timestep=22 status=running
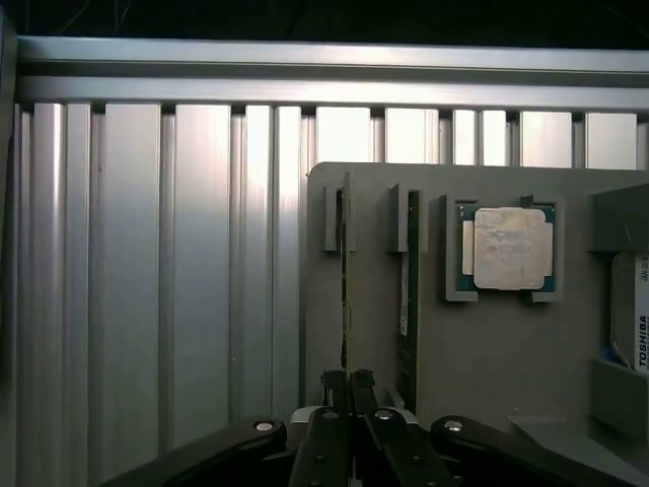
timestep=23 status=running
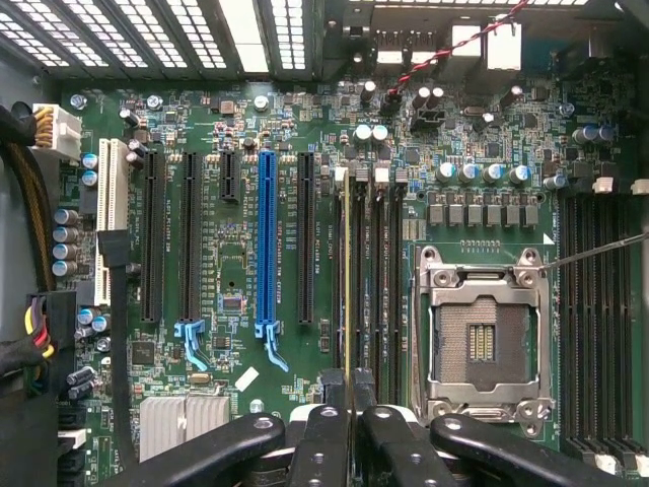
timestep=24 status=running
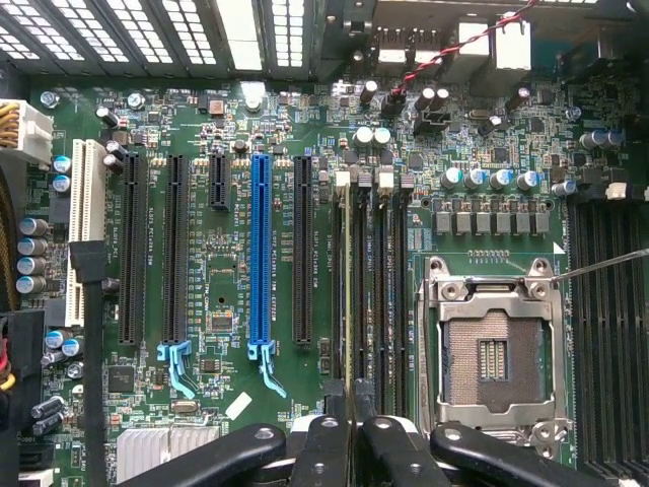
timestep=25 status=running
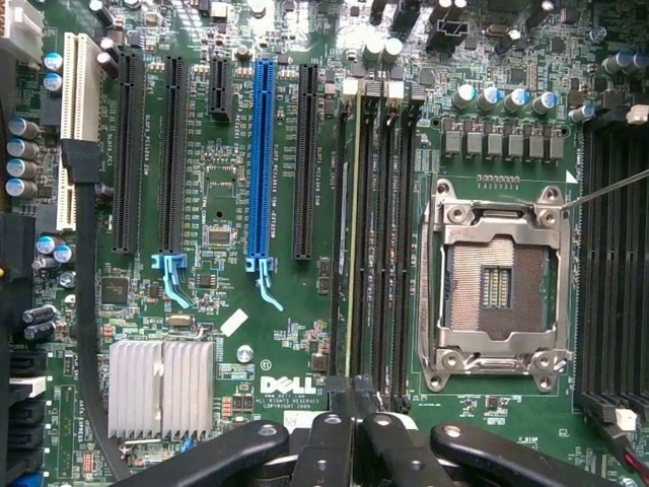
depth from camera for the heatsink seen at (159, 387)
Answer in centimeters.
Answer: 18.0 centimeters
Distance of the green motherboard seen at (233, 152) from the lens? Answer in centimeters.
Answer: 19.0 centimeters
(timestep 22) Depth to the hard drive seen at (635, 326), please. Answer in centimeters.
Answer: 20.1 centimeters
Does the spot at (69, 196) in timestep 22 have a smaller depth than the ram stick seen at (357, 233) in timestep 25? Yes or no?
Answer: no
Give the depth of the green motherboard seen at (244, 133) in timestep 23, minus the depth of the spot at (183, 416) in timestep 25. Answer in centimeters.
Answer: 4.0 centimeters
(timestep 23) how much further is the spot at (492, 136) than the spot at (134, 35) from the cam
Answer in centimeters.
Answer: 4.4 centimeters
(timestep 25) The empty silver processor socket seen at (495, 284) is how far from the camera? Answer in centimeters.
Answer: 19.6 centimeters
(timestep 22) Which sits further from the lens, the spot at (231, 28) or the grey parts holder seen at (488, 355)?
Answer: the spot at (231, 28)
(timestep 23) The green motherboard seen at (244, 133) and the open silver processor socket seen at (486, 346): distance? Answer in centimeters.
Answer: 17.5 centimeters
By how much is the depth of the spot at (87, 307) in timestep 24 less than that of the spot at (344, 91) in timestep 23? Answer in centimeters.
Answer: 4.4 centimeters
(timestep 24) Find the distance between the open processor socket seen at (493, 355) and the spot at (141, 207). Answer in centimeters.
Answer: 19.0 centimeters
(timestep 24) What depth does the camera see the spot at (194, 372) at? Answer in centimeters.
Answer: 19.3 centimeters
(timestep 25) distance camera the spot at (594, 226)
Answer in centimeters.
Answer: 19.9 centimeters
